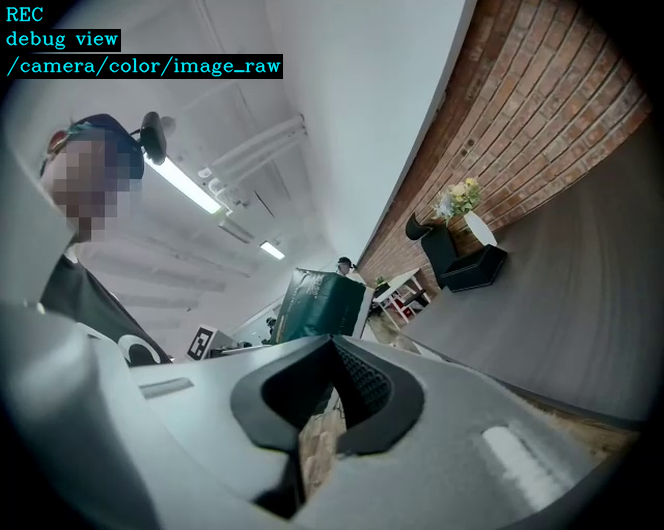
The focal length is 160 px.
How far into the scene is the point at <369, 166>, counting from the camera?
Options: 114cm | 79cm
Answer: 114cm
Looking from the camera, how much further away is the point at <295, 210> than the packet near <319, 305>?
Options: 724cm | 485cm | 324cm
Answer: 324cm
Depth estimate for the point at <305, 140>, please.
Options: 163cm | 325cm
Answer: 163cm
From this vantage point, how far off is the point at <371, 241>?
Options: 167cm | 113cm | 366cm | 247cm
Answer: 247cm
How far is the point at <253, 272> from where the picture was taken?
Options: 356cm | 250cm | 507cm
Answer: 507cm
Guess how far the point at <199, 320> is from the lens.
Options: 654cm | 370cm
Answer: 370cm
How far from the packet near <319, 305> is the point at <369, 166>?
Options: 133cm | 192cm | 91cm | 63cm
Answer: 133cm
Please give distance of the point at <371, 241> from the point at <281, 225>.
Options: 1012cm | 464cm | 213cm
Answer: 213cm
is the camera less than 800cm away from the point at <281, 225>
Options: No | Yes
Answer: Yes
